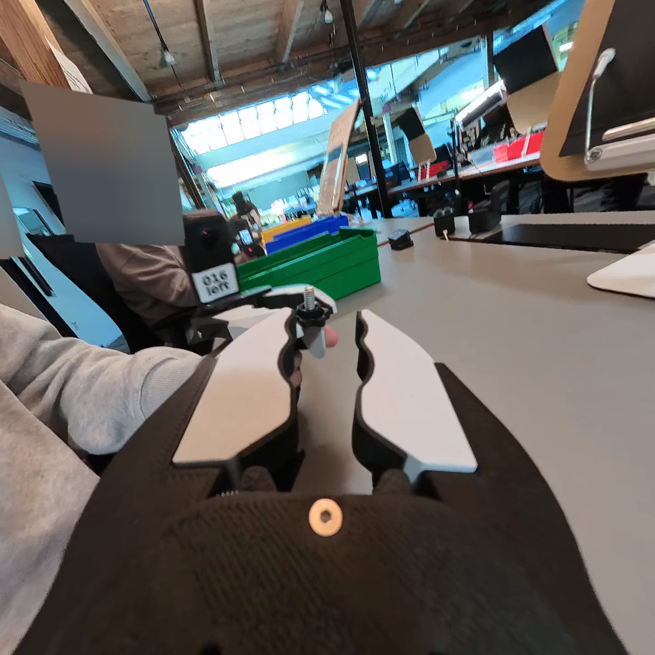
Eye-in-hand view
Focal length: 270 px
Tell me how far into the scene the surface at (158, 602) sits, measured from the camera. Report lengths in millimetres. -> Roughly 41 mm.
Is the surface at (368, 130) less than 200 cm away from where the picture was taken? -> yes
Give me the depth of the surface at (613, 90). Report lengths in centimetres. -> 24.9 cm.
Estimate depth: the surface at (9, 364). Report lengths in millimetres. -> 282 mm from the camera.
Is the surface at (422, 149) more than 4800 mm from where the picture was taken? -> no
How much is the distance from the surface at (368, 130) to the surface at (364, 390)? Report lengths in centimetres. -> Around 178.8 cm, point to point.
